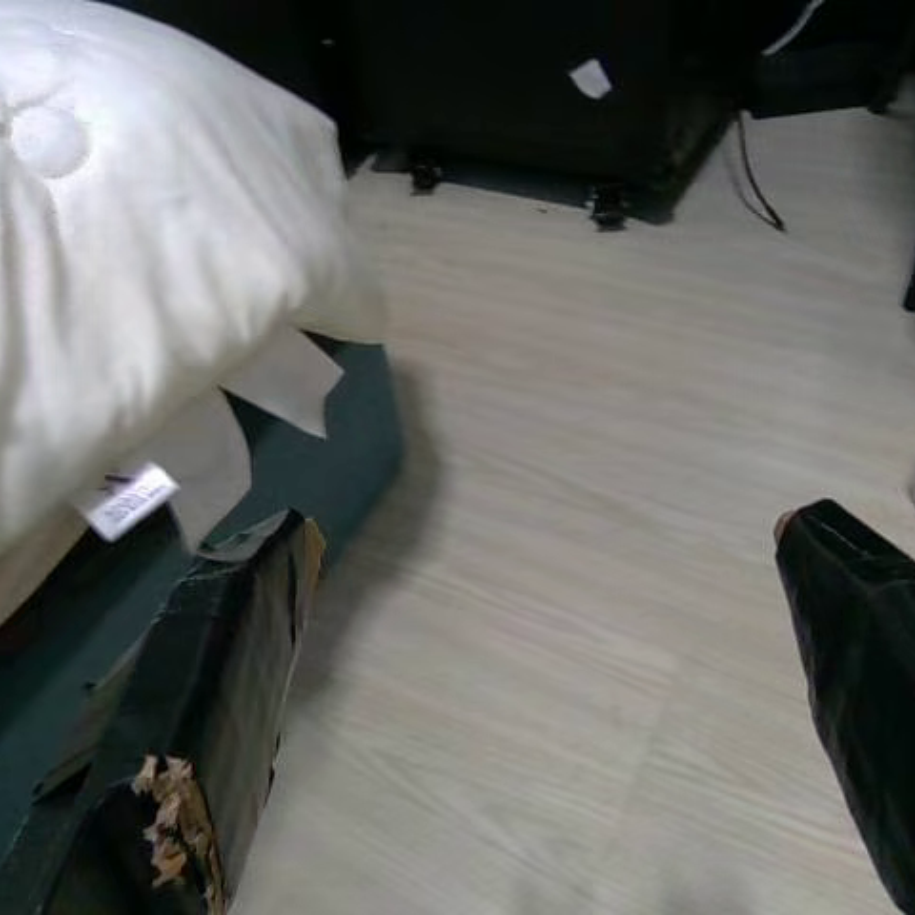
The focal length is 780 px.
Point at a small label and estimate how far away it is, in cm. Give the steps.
Location: (124, 500)
Edge pixels: (90, 523), (161, 469)
Span in pixels = √((161 - 90)² + (523 - 469)²) = 89 px
Actual span ≈ 3.8 cm
Distance = focal length · actual span / span in pixels = 780 · 3.8 / 89 = 33.3 cm
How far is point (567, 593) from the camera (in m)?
0.684
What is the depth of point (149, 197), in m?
0.368
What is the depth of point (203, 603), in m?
0.077
